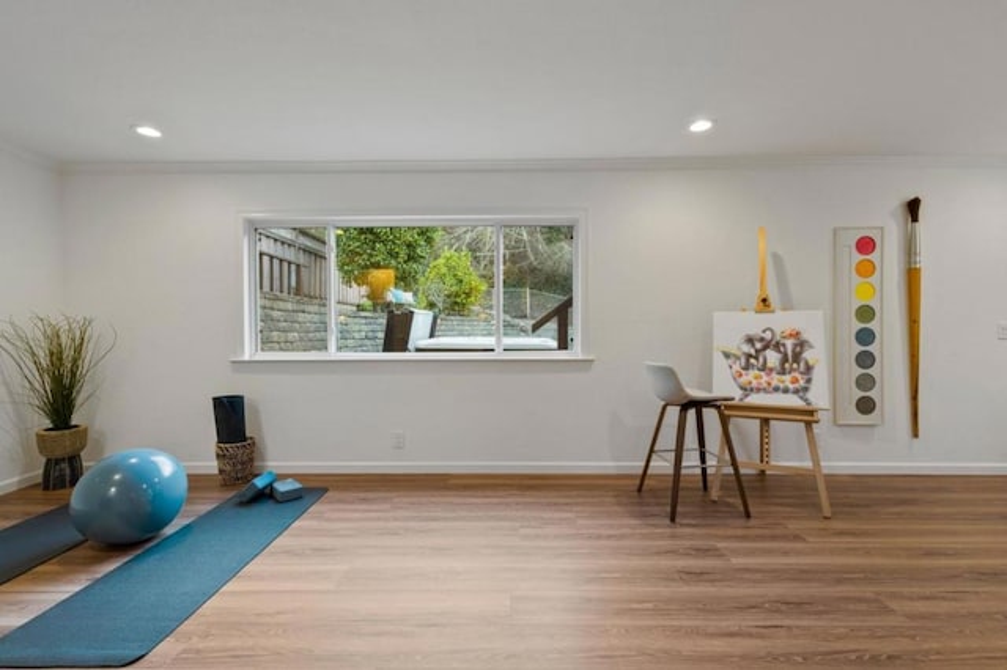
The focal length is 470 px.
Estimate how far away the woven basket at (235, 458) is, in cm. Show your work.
Opposite edges: (235, 442), (235, 486)
Real span ≈ 30.0 cm
Apparent span = 486 - 442 = 44 px
Depth = focal length * real span / apparent span = 470 * 30.0 / 44 = 320.5 cm
